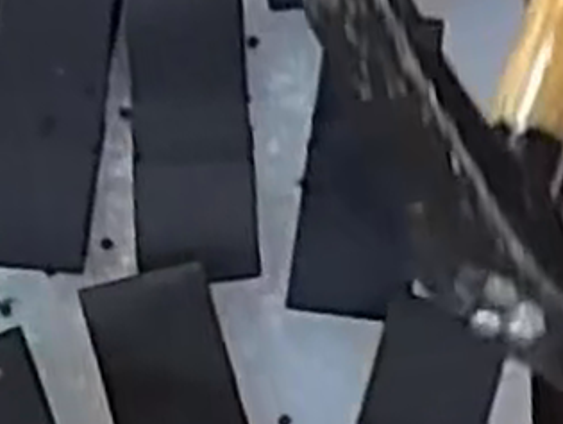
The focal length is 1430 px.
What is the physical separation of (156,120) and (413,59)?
0.10 m

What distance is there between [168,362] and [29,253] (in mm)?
37

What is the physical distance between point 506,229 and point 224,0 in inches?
4.34

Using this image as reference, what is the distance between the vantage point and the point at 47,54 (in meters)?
0.30

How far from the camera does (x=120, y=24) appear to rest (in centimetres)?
30.6

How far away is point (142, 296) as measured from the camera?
0.28 m

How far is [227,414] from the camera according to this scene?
11.11 inches

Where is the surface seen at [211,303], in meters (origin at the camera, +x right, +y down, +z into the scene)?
(-0.014, 0.018, 0.287)

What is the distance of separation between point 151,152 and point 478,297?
94 millimetres

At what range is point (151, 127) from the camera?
302mm

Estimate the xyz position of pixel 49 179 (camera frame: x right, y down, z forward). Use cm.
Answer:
(-4.7, -0.7, 29.5)

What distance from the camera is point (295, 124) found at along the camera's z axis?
302mm

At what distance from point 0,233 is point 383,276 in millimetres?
78

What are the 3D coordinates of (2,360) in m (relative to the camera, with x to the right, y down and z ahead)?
(-0.054, 0.029, 0.284)

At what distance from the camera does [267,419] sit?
0.936 feet

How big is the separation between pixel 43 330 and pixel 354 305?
0.06 metres

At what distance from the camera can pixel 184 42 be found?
1.002ft

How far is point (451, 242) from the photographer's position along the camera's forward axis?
226 mm
